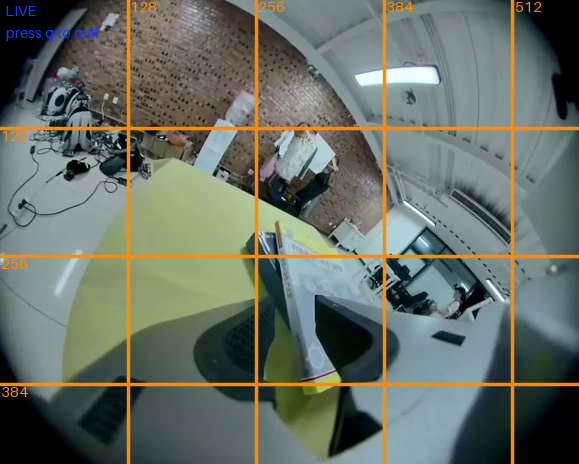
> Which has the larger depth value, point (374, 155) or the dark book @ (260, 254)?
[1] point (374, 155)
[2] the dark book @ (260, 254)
1
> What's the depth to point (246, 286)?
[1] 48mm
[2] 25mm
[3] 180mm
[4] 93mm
3
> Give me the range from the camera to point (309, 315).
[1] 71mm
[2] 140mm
2
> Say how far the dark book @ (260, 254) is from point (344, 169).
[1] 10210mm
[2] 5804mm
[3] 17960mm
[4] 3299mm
4
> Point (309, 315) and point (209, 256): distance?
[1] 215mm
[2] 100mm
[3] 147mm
3
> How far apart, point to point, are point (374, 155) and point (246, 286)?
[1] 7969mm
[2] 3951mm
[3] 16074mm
2
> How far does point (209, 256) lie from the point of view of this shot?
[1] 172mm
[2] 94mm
1
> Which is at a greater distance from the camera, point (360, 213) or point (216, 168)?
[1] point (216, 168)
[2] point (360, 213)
2
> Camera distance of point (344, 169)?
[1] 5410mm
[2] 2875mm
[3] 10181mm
2
